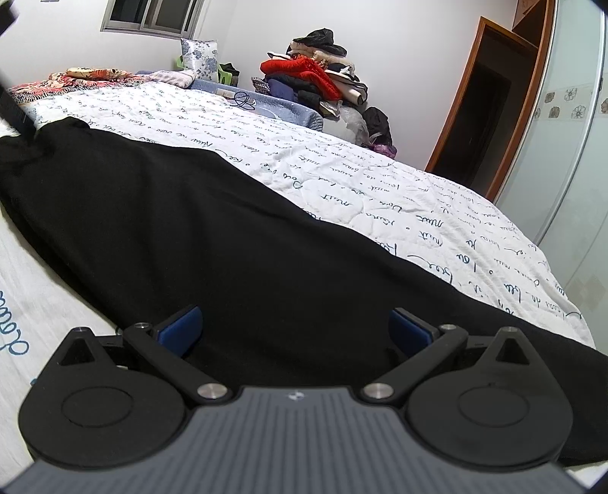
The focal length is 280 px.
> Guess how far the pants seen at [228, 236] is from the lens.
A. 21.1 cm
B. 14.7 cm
A
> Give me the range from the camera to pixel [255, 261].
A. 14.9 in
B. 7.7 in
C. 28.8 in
B
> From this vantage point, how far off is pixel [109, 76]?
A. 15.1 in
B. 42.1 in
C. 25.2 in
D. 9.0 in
B
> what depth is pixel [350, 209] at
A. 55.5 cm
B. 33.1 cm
B
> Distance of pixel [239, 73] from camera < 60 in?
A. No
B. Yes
A
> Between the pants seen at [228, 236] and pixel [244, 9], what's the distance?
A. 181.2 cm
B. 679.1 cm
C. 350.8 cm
C
